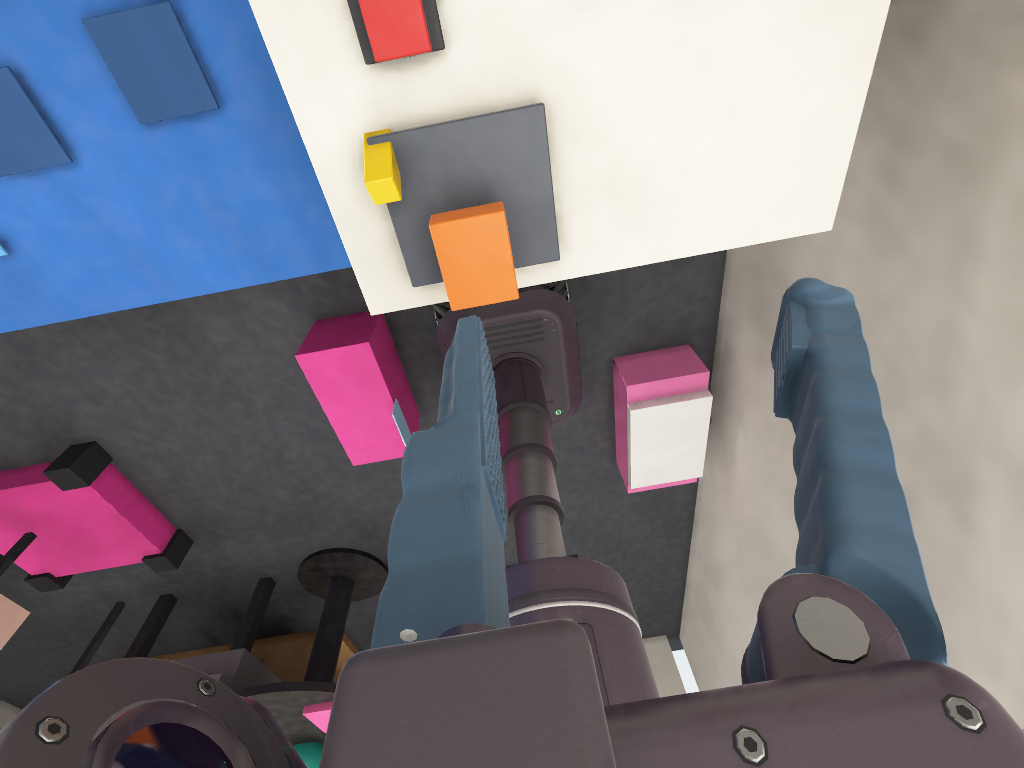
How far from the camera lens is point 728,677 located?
2.150 m

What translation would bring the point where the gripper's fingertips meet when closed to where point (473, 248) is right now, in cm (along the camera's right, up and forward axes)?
(-3.0, 12.8, 27.3)

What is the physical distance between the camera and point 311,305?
4.696ft

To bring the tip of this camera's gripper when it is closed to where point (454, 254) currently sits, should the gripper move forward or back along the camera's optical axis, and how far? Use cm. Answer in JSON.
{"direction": "forward", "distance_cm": 27.5}

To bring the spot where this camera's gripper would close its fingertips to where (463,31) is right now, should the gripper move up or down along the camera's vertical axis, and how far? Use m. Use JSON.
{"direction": "up", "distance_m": 0.329}

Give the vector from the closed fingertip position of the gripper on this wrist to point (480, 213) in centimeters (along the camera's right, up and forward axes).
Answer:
(-2.2, 16.0, 25.8)

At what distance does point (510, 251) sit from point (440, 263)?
0.251 ft

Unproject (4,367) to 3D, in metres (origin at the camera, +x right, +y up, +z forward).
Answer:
(-1.671, 0.054, 1.472)

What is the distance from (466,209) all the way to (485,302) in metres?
0.101

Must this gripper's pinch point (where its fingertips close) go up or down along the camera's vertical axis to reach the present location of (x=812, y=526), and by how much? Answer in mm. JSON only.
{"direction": "down", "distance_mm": 49}

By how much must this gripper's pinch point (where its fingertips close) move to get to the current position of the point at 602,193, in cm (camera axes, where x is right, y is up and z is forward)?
(11.9, 21.2, 33.2)

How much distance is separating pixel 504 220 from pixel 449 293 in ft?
0.330

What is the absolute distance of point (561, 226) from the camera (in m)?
0.554

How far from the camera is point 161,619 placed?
85.81 inches

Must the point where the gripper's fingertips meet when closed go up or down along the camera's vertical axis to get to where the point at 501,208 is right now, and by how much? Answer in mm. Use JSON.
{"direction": "up", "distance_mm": 166}

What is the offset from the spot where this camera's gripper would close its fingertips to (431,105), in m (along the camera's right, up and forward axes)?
(-0.074, 0.277, 0.267)

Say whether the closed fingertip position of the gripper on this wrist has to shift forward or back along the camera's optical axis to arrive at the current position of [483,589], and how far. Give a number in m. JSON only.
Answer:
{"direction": "back", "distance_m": 0.112}

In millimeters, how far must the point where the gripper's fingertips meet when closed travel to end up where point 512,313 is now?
1104

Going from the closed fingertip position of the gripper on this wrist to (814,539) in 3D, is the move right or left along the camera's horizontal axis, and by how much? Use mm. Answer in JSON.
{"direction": "right", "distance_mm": 79}

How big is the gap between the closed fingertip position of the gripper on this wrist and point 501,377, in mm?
1104
